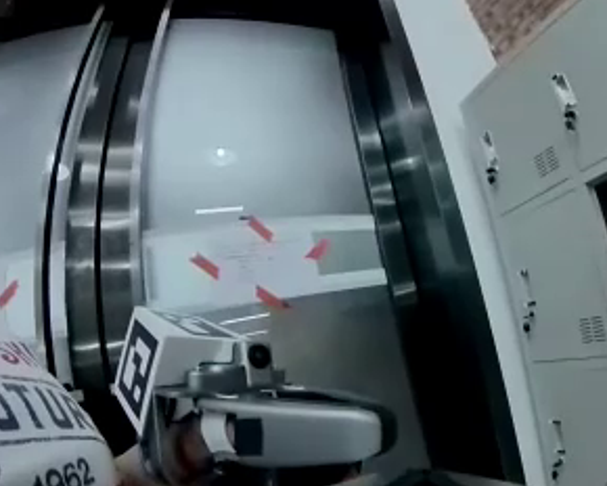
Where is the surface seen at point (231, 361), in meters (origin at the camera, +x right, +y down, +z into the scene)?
(-0.052, 0.077, 0.217)

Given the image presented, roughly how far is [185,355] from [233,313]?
0.716m

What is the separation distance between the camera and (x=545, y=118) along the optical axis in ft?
2.159

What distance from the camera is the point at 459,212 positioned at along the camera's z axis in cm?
85.7

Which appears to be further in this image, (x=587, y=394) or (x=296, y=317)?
(x=296, y=317)

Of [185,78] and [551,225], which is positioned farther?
[185,78]

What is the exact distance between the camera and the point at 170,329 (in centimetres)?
19.6

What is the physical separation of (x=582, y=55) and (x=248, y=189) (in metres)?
0.986

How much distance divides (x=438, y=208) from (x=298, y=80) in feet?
2.564

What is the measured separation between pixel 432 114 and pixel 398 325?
706mm

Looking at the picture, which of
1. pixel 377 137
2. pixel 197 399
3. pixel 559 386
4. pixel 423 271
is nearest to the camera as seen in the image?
pixel 197 399

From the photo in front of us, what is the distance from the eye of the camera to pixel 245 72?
1.260 meters

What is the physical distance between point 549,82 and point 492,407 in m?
0.897

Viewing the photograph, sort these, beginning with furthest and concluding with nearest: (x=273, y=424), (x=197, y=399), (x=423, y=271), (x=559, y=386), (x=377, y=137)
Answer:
(x=377, y=137), (x=423, y=271), (x=559, y=386), (x=197, y=399), (x=273, y=424)

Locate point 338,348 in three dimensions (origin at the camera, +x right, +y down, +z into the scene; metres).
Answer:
(0.087, 0.300, 0.889)

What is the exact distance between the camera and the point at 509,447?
607 mm

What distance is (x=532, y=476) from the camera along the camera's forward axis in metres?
0.577

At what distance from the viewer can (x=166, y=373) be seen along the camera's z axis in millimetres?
183

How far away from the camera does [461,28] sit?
1.324 m

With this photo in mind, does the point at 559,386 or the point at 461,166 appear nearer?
the point at 559,386

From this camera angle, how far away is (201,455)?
0.153 metres

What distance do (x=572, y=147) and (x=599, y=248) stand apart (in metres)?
0.261

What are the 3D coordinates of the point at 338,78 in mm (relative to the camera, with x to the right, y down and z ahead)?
(102, -670, 1300)
